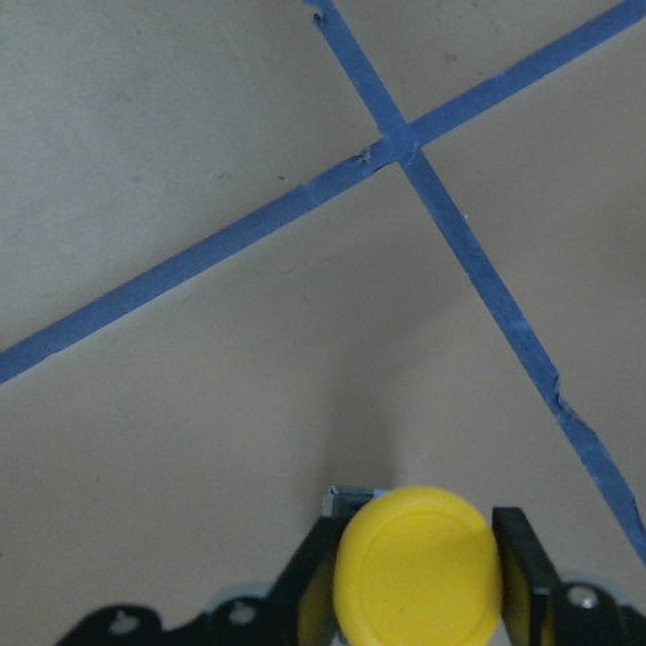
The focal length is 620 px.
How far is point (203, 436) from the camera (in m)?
0.222
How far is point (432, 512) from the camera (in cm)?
14.5
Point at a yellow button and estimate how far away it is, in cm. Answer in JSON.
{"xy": [416, 568], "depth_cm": 14.0}
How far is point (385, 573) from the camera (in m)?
0.139
